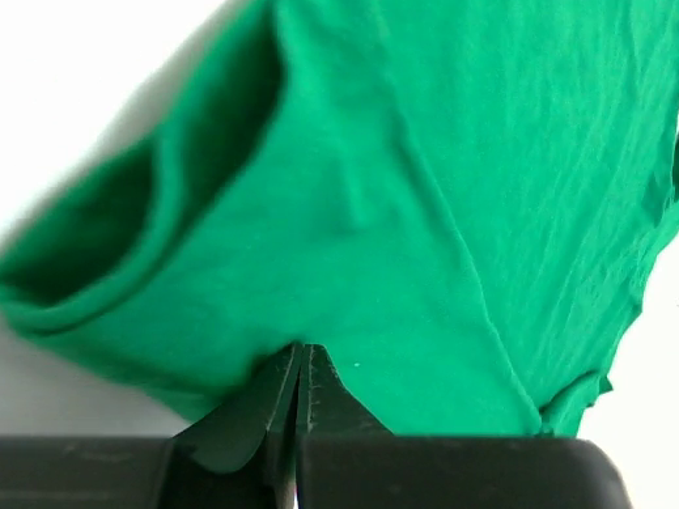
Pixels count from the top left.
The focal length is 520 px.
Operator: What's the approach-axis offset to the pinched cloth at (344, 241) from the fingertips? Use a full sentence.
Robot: Measured along the approach axis, the fingertips are short of the pinched cloth at (344, 241) by 26 millimeters.
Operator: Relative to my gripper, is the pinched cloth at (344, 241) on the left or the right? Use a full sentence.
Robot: For alignment with the pinched cloth at (344, 241), the direction of travel is right.
